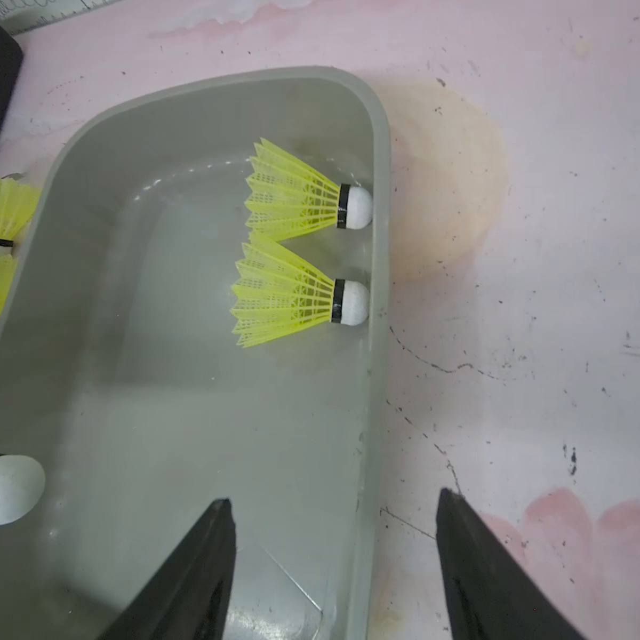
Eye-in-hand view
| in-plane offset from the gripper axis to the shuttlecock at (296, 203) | 2.4 cm left and 4.6 cm up. |
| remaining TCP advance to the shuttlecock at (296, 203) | 16.2 cm. |
